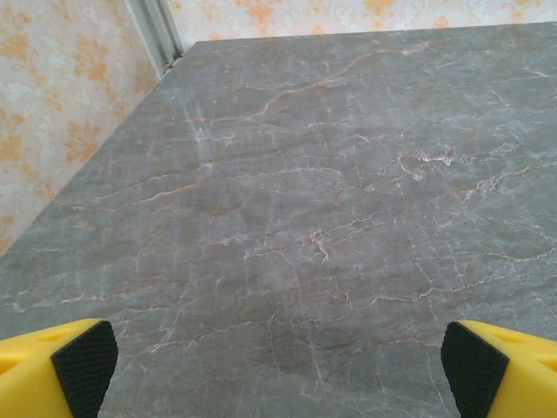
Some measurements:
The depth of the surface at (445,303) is 6.7 in.
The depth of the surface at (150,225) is 9.5 in.
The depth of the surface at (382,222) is 8.3 in.
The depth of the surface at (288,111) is 12.1 in.
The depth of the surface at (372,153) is 10.0 in.
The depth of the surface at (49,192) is 13.8 in.
